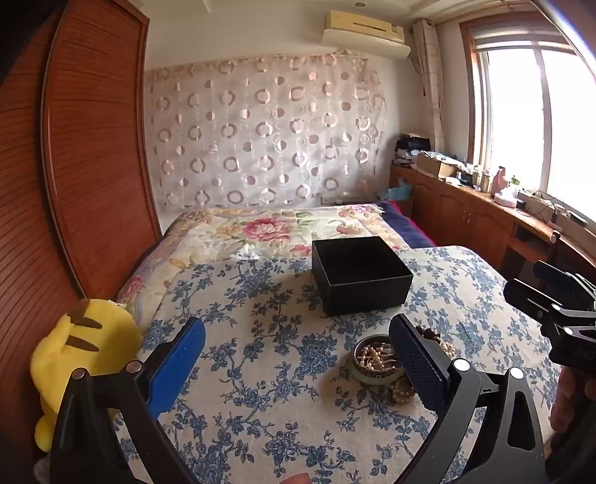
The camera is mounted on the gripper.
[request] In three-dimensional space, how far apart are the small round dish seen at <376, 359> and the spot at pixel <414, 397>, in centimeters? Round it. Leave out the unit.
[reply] 7
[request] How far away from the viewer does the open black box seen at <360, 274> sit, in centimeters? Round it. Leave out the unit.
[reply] 40
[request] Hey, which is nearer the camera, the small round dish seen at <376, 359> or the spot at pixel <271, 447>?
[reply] spot at pixel <271, 447>
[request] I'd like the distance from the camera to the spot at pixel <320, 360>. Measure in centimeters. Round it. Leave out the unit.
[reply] 25
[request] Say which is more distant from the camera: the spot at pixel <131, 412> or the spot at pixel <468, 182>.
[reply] spot at pixel <468, 182>
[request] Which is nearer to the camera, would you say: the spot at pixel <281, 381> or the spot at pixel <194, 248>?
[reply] spot at pixel <281, 381>
